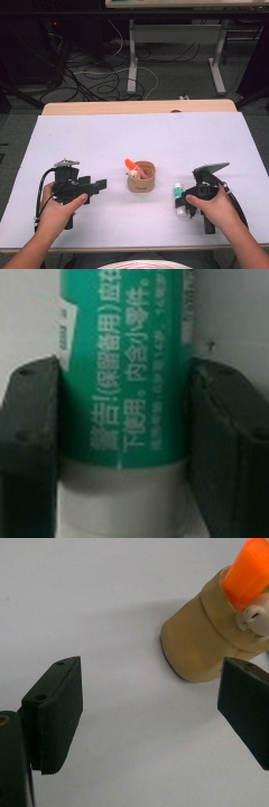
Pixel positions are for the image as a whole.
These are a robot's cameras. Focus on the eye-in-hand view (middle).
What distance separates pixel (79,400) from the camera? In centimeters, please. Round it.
roughly 8 cm
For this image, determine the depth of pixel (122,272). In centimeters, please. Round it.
roughly 8 cm
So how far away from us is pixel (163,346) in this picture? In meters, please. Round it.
roughly 0.08 m
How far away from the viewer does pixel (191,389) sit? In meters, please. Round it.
roughly 0.09 m
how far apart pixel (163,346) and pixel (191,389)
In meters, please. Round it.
roughly 0.01 m
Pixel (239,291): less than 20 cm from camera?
yes
